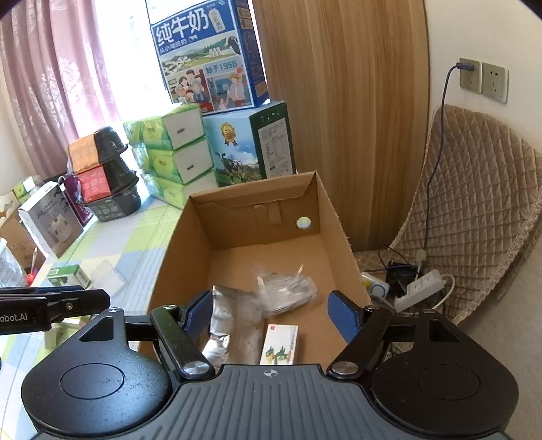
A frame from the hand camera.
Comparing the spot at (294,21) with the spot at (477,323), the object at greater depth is the spot at (477,323).
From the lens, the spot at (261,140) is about 508 millimeters away.
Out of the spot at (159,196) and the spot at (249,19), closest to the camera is the spot at (249,19).
